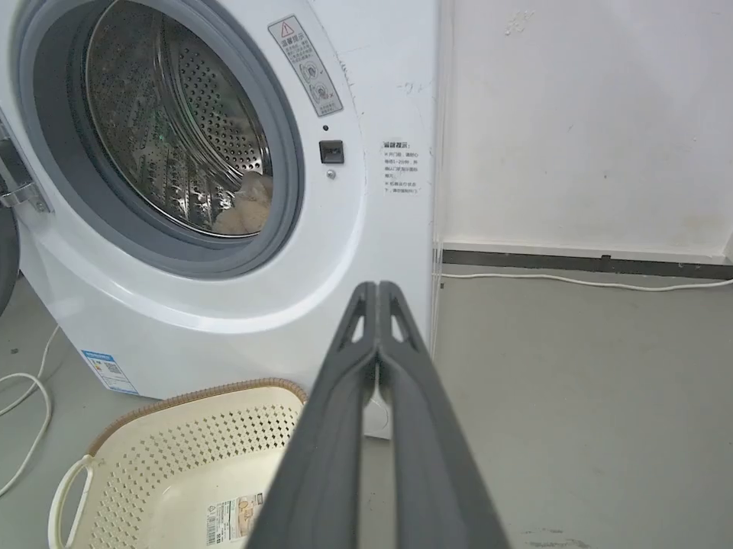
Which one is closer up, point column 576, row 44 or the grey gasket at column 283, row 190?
the grey gasket at column 283, row 190
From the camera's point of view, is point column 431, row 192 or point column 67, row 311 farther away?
point column 67, row 311
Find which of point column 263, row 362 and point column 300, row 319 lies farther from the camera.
point column 263, row 362
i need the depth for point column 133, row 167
approx. 21.6 inches
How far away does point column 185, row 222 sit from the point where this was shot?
approx. 22.7 inches
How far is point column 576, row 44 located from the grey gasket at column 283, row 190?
approx. 25.4 inches
